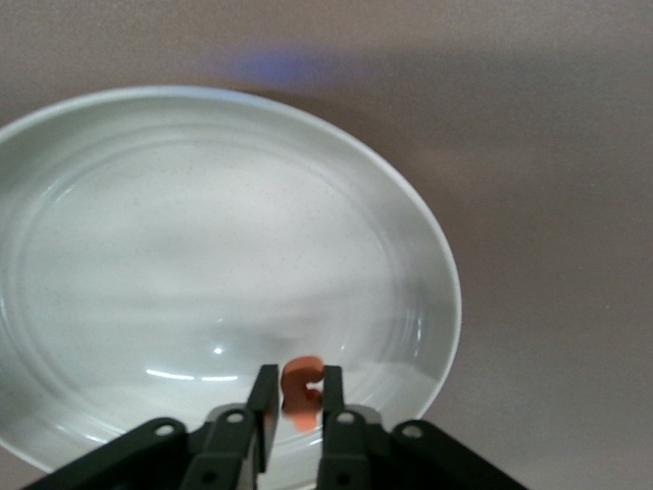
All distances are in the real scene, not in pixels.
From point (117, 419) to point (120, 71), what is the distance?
15.6 centimetres

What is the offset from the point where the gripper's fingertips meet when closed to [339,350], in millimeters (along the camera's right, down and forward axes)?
(16, -11, 21)

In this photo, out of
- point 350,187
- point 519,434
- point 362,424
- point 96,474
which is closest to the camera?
point 96,474

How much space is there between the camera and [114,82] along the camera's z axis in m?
0.128

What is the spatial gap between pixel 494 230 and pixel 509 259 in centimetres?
1.8

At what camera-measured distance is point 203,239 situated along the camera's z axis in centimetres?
15.3

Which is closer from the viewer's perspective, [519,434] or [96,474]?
[96,474]

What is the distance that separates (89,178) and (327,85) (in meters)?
0.089

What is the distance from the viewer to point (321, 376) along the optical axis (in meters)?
0.146

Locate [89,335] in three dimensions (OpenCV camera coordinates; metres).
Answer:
(-0.103, 0.038, 0.168)

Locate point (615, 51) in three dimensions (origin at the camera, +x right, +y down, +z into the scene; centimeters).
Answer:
(10.1, -6.9, 13.8)

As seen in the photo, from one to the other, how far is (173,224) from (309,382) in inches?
3.08

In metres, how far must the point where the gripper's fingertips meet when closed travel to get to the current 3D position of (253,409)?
0.042

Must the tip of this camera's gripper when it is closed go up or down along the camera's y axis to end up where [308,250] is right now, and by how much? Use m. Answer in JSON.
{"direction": "up", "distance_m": 0.058}

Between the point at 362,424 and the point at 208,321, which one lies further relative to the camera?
the point at 208,321

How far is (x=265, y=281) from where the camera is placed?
6.48 inches

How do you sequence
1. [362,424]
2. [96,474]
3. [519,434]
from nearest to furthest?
[96,474] < [362,424] < [519,434]

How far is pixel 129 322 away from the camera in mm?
168

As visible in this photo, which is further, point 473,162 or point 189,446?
point 473,162

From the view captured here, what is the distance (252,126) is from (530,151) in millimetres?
106

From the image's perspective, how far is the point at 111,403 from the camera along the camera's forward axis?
18.5cm

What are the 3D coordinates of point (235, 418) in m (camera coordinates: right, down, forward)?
(-0.028, 0.051, 0.117)

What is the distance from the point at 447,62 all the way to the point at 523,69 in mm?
28

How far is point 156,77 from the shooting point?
5.04 inches

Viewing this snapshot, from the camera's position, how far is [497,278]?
0.587 feet

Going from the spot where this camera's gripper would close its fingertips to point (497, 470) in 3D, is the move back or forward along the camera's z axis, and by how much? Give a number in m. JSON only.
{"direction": "back", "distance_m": 0.068}

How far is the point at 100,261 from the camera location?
0.153 m
